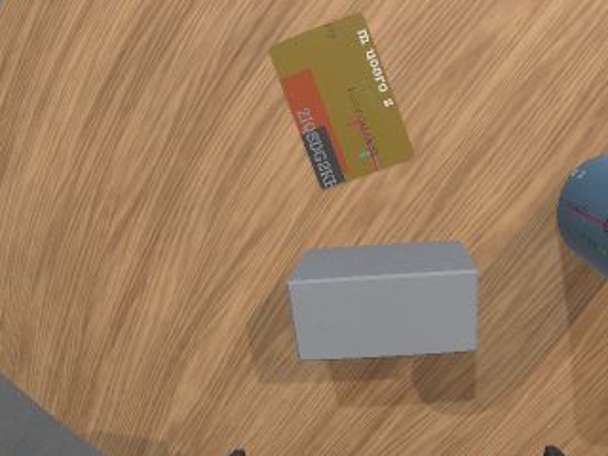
<question>Find the depth of point column 289, row 46. (in inches)</question>
<answer>9.0 inches</answer>
<question>Does the block @ column 384, row 301 appear closer to the camera than the card @ column 341, row 101 in this picture? Answer yes or no.</question>
<answer>yes</answer>
<question>What's the 3D distance the card @ column 341, row 101 to the block @ column 384, row 301 in inches?</question>
<answer>4.3 inches</answer>
<question>Could you work out the distance between point column 529, row 352 and point column 285, row 204 in inches?</question>
<answer>6.9 inches</answer>
